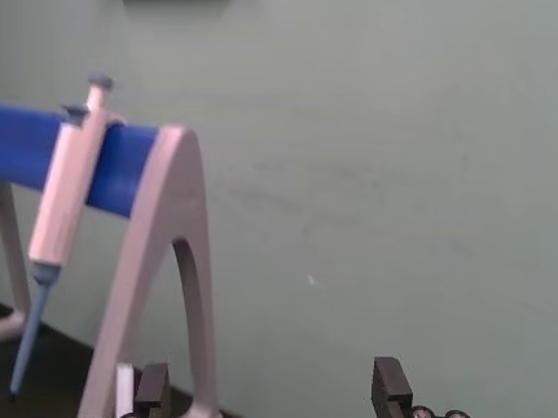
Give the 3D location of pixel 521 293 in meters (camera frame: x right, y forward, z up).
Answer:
(0.285, 0.623, -0.099)

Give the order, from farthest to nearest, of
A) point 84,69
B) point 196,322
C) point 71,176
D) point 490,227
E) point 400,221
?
point 84,69
point 400,221
point 490,227
point 196,322
point 71,176

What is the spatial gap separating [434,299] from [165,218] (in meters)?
0.44

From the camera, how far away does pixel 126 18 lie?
855 mm

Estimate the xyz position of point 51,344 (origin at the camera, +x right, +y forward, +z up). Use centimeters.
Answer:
(-26.1, 56.8, -15.6)

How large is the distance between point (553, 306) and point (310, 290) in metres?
0.30

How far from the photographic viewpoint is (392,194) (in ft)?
2.23

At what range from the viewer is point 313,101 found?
71.6 cm

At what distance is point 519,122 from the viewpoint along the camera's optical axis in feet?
1.99

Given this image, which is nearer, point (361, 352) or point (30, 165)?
point (30, 165)

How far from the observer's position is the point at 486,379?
65.1 cm

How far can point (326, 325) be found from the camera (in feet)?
2.43

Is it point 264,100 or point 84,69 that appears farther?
point 84,69

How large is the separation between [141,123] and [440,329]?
0.57 metres

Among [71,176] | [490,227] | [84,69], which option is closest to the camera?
[71,176]

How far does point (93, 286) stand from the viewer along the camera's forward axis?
0.95m

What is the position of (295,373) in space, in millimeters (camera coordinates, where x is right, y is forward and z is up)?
(24, 773, -246)

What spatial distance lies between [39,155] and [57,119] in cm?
3.5

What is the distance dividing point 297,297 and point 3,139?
1.507 ft

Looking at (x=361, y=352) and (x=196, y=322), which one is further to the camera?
(x=361, y=352)

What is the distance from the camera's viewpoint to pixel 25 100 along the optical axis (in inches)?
39.28

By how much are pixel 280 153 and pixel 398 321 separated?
284 millimetres

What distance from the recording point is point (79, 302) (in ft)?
3.20
